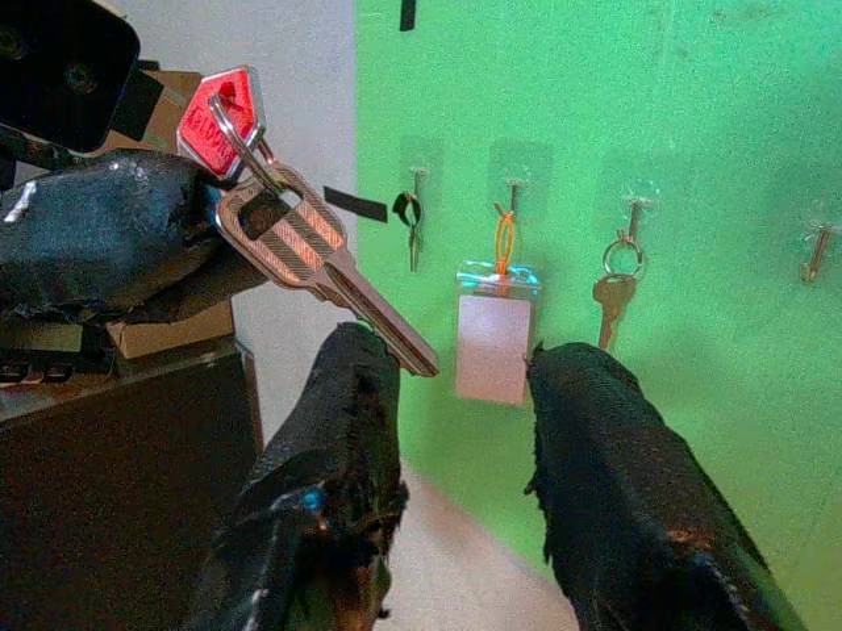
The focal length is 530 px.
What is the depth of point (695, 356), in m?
0.261
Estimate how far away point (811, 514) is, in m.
0.240
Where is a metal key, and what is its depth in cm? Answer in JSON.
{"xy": [303, 253], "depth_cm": 11.0}
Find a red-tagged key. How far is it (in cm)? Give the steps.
Location: (203, 141)
Edge pixels: (199, 161), (254, 73)
Span in pixels = √((254 − 199)² + (161 − 73)²) = 104 px
True span ≈ 2.0 cm
Depth = focal length × true span ÷ span in pixels = 530 × 2.0 ÷ 104 = 10.2 cm
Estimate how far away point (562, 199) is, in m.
0.297
